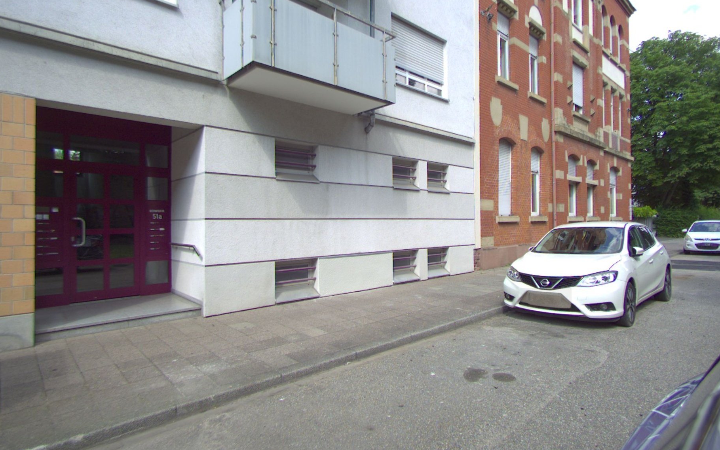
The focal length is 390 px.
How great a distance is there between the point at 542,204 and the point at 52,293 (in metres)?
14.3

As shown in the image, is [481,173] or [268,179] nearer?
[268,179]

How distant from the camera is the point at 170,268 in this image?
697cm

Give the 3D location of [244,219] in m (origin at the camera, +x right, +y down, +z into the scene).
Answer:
(-1.88, -0.09, 6.33)

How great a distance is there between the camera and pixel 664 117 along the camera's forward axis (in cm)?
3684

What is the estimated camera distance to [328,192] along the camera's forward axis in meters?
7.46

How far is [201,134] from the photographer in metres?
5.97

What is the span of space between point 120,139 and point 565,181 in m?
14.5

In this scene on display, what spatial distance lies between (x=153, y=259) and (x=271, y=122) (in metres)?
3.10

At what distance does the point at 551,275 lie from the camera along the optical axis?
19.5ft

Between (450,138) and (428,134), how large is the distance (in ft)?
3.14

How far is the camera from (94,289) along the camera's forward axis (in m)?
7.20

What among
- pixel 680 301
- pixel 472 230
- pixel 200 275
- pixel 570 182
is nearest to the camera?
pixel 200 275

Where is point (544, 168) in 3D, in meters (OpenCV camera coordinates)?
(6.65, -1.97, 14.37)

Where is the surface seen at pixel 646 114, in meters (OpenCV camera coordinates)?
(24.48, -9.07, 34.12)

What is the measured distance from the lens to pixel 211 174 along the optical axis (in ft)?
19.4

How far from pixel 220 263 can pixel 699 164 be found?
126 ft

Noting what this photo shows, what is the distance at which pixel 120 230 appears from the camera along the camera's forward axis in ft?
21.1

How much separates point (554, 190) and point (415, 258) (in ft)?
26.6

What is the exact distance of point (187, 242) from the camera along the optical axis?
21.1 feet

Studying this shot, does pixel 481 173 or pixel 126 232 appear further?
pixel 481 173

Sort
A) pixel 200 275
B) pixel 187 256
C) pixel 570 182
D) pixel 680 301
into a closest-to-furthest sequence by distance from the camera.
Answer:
pixel 200 275 → pixel 187 256 → pixel 680 301 → pixel 570 182

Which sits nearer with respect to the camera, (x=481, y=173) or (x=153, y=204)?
(x=153, y=204)
